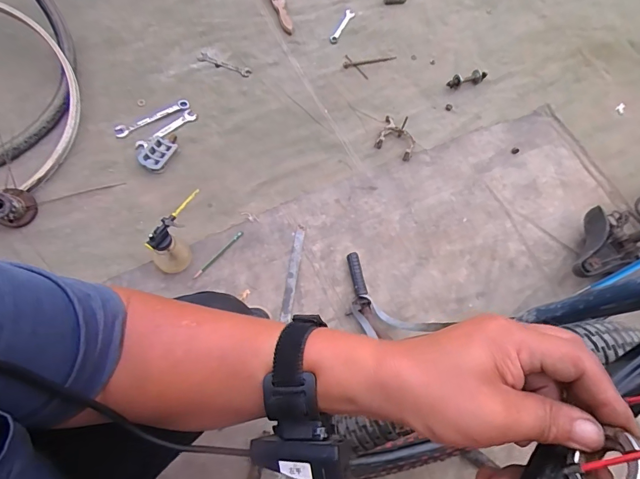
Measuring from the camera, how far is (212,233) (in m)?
0.899

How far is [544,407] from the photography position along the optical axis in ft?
0.699

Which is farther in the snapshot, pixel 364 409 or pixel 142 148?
pixel 142 148

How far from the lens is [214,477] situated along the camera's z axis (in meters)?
0.727

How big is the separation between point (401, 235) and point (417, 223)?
2.27 inches

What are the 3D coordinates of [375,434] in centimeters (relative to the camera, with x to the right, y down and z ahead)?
(5.7, 20.0, 38.6)

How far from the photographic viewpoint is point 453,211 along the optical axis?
3.254ft

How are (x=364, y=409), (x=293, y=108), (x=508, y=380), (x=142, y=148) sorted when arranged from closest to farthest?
1. (x=508, y=380)
2. (x=364, y=409)
3. (x=142, y=148)
4. (x=293, y=108)

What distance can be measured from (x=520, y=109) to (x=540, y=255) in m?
0.441

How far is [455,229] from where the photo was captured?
0.975m

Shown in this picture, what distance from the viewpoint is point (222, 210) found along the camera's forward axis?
916 millimetres

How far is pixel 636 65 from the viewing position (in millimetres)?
1147

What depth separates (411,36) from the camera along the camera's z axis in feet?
3.843

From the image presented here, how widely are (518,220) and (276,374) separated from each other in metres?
0.943

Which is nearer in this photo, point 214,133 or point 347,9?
point 214,133

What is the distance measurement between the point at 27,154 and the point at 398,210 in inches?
36.53

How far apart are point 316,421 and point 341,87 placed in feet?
3.315

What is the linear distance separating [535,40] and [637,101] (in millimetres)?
358

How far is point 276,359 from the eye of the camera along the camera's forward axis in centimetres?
25.4

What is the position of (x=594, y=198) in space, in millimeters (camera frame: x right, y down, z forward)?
(742, -111, 1018)

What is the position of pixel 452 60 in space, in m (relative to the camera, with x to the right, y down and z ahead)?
(0.397, -0.538, 1.131)

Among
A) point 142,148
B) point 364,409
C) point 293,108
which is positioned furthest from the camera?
point 293,108

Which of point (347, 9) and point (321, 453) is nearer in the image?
point (321, 453)
